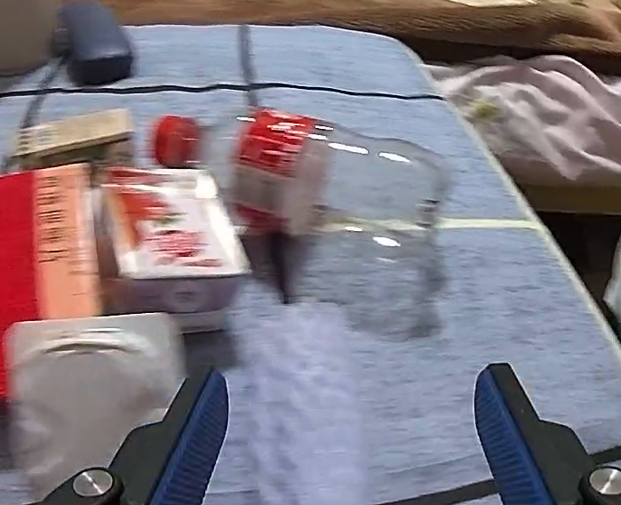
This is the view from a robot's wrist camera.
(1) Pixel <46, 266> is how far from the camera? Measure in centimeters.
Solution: 20.0 cm.
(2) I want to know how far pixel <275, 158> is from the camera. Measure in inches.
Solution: 9.7 in.
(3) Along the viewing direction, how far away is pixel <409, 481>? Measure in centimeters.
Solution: 18.9 cm.
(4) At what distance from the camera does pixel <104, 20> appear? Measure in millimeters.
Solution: 425 mm.
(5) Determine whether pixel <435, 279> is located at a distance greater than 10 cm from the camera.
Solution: Yes.
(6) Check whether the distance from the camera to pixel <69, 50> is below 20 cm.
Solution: No.
